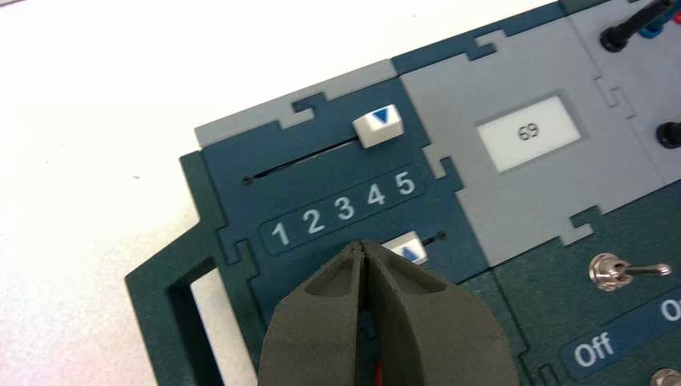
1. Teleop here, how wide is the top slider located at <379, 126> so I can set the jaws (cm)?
approx. 2.0 cm
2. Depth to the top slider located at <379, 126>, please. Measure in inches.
approx. 5.8 in
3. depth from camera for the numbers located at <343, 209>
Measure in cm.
approx. 15.4 cm
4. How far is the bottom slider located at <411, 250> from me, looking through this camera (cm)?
approx. 14.5 cm
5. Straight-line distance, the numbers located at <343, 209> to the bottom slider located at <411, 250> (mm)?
approx. 34 mm
